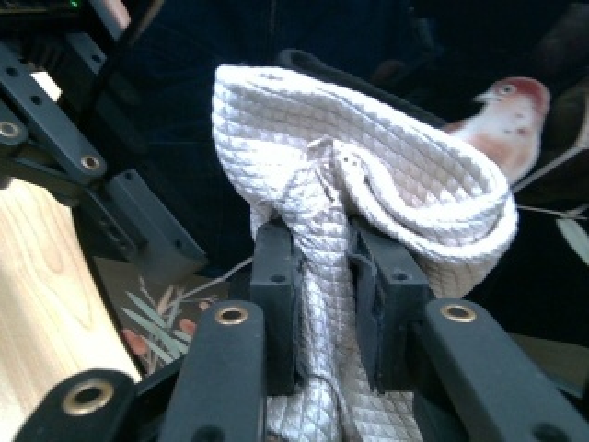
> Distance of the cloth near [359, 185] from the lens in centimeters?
8.8 cm
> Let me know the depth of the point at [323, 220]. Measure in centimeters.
9.0 cm
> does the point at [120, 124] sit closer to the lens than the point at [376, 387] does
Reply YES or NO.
NO
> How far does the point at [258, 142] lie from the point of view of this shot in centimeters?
8.8 cm
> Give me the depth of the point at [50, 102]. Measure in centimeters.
12.1 cm
